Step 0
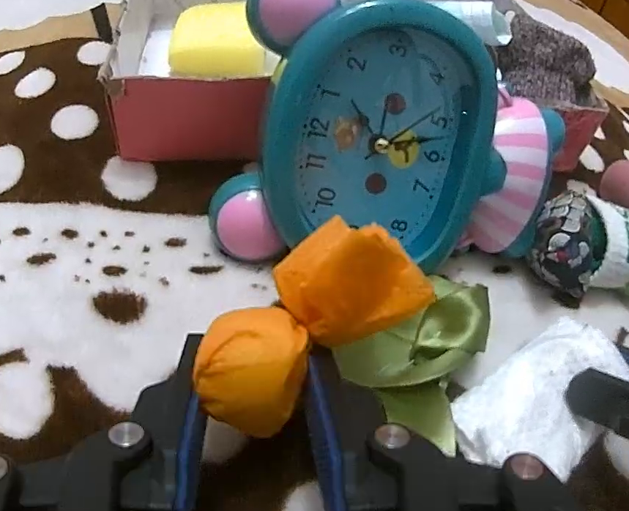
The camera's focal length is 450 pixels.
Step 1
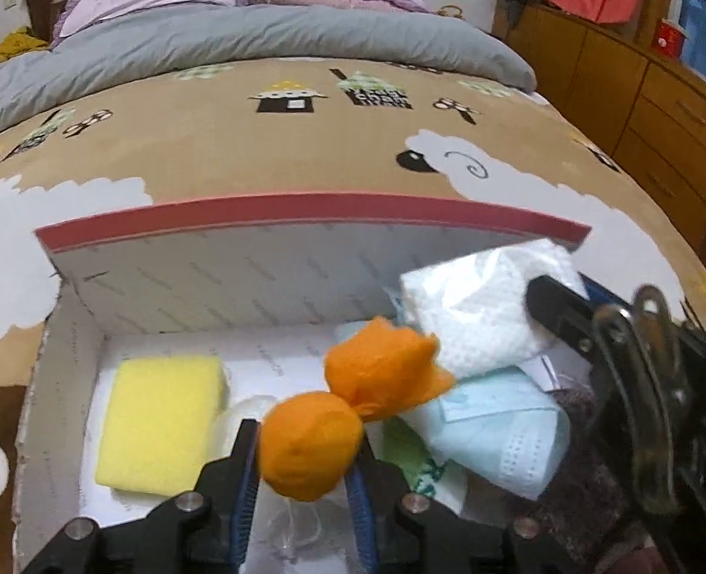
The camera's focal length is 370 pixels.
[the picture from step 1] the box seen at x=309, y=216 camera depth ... 151mm.
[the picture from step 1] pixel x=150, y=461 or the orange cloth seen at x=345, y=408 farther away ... Pixel x=150, y=461.
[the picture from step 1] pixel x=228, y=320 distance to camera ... 196mm.
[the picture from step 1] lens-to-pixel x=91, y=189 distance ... 293mm.
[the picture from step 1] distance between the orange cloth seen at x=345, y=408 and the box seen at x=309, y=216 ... 85mm.
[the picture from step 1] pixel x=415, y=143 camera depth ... 399mm.
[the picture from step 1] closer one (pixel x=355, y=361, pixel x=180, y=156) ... Pixel x=355, y=361.
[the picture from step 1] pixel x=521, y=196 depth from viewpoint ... 356mm.
